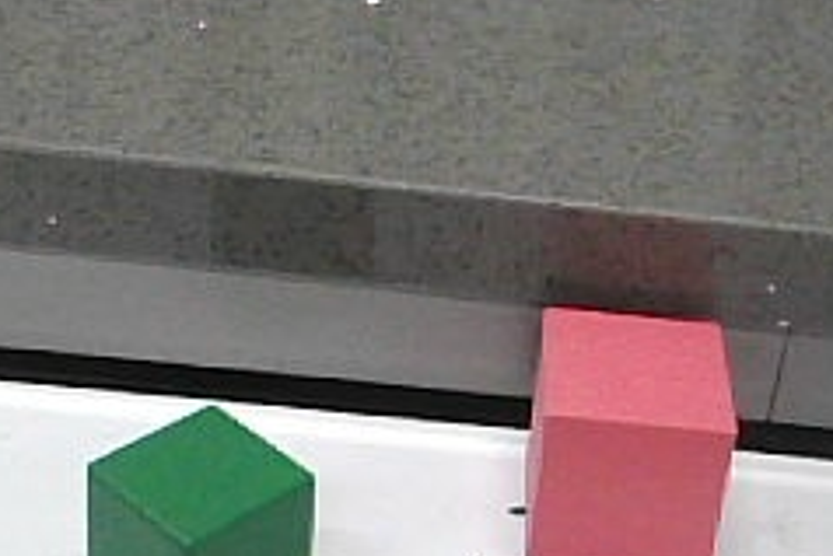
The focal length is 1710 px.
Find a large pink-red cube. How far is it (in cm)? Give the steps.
Location: (631, 449)
Edges: (534, 434), (729, 453)
Size in the image = √((729 − 534)² + (453 − 434)²) = 196 px
Physical size ≈ 5.9 cm
Distance = focal length × physical size ÷ size in the image = 1710 × 5.9 ÷ 196 = 51.5 cm
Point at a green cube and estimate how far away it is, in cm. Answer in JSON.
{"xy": [201, 512], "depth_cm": 48.0}
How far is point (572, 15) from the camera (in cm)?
70.2
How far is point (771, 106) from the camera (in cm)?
64.4
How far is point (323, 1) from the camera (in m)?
0.688
